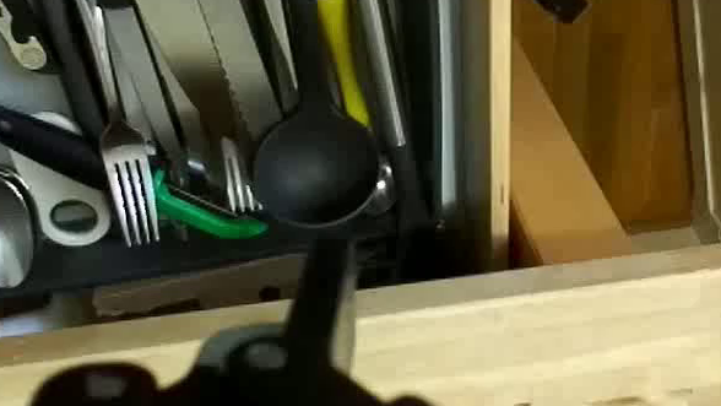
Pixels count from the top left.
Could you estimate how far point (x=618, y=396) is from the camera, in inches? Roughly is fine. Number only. 21
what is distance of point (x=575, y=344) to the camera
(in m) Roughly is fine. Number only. 0.51
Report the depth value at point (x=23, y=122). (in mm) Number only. 570
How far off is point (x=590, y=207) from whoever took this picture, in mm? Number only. 580
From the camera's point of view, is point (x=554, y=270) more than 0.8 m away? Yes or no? no
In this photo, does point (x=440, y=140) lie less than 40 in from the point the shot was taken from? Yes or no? yes
